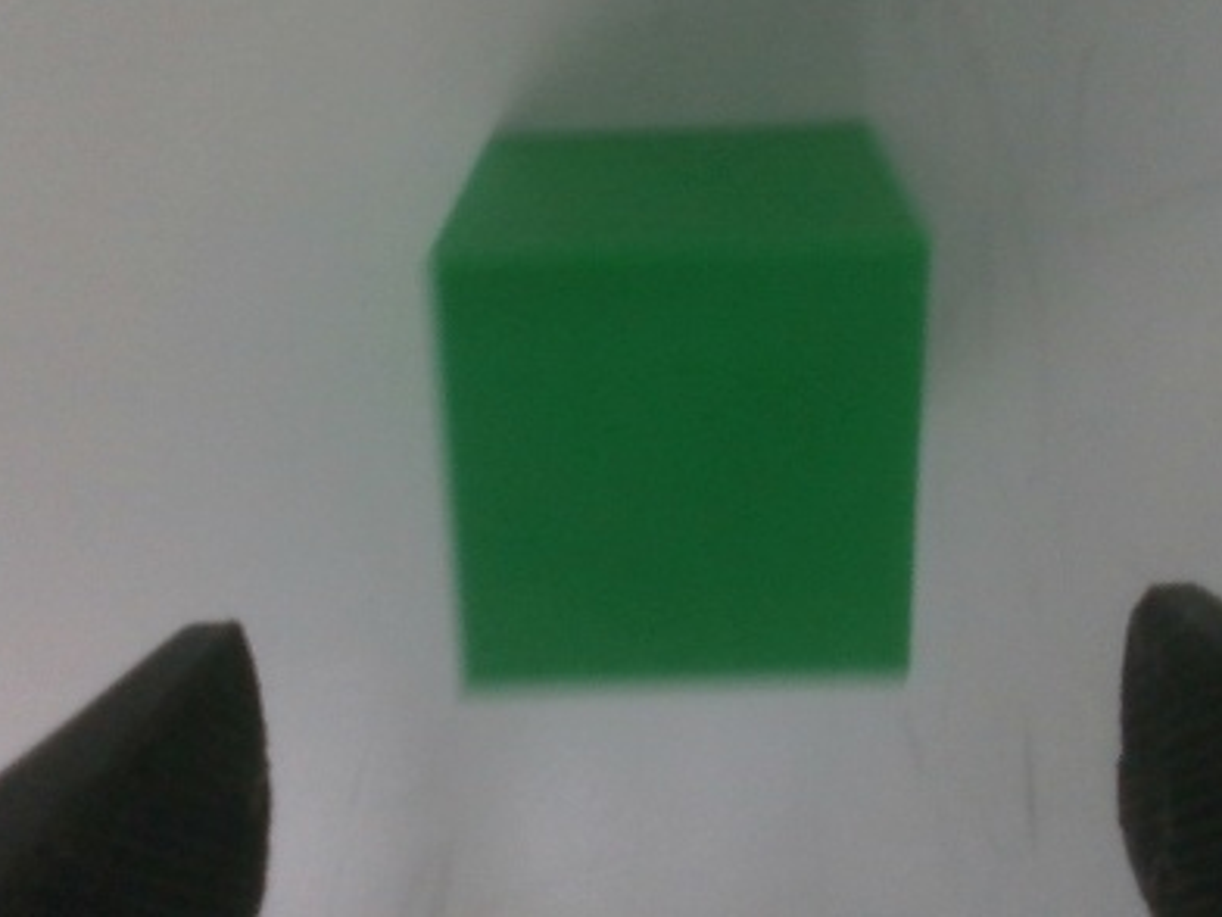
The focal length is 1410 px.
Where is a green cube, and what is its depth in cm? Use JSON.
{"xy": [684, 403], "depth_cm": 13.8}
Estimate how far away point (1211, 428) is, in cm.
19.2
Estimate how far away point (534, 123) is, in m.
0.177
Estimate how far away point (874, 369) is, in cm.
14.5
